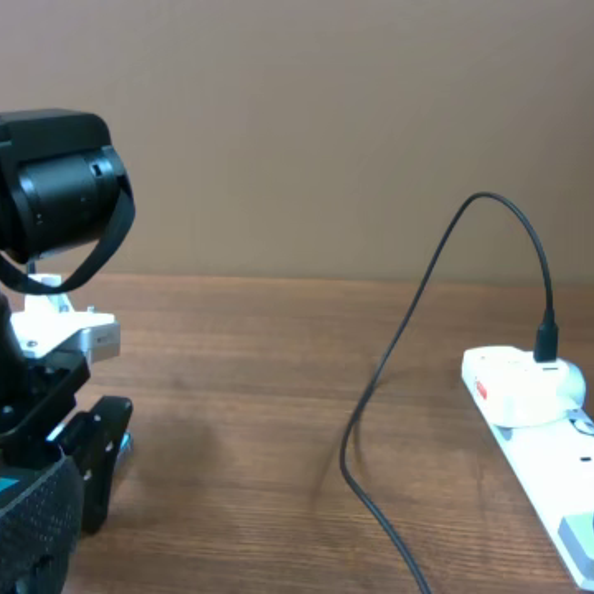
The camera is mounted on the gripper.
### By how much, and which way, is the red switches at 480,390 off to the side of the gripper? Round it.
right 10 centimetres

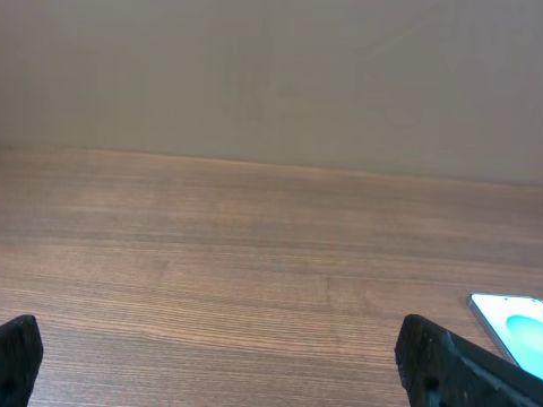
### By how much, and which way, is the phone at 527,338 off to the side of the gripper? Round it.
right 26 centimetres

